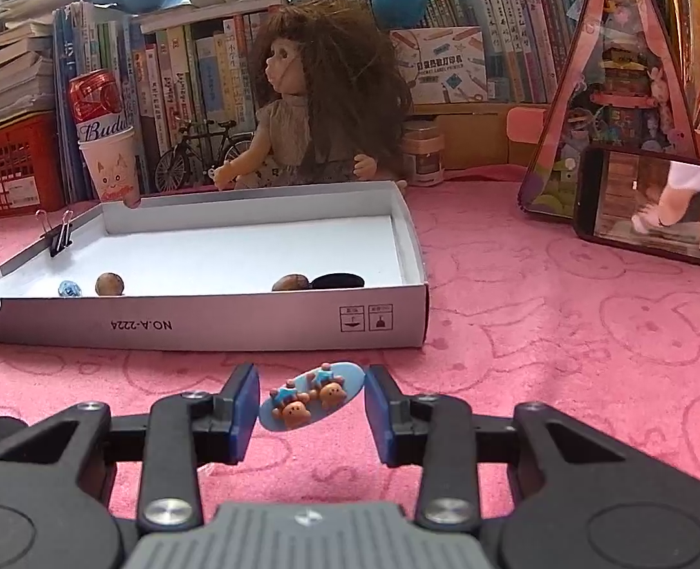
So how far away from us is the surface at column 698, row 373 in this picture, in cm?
19.6 cm
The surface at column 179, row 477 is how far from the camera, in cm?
6.5 cm
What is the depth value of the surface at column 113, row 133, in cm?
53.0 cm
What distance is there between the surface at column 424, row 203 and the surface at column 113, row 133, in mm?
389 mm
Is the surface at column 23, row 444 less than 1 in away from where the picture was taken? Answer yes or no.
no
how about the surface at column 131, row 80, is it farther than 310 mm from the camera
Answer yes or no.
yes
